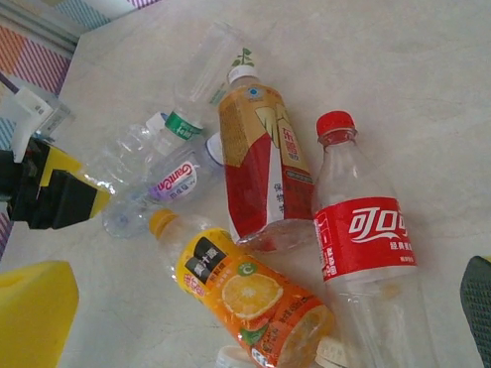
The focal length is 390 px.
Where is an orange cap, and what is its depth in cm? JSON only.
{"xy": [161, 219], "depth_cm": 39.0}
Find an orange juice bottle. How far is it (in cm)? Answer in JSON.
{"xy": [273, 316], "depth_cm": 26.3}
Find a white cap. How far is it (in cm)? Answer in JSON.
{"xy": [233, 353], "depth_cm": 31.9}
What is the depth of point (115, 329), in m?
0.441
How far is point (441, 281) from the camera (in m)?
0.262
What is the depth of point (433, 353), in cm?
25.0
